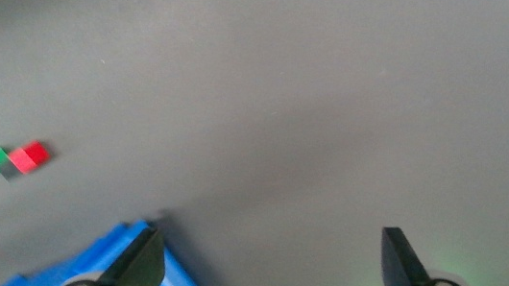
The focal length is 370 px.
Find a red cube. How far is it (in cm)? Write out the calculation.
Position in the image: (28, 156)
Endpoints: (22, 146), (36, 167)
Size in the image = √((36 - 22)² + (167 - 146)²) = 25 px
Real size ≈ 4.2 cm
Distance from the camera = focal length × real size / size in the image = 370 × 4.2 / 25 = 62.2 cm
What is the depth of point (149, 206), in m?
0.687
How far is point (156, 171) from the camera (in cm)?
66.3
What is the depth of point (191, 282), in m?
0.726
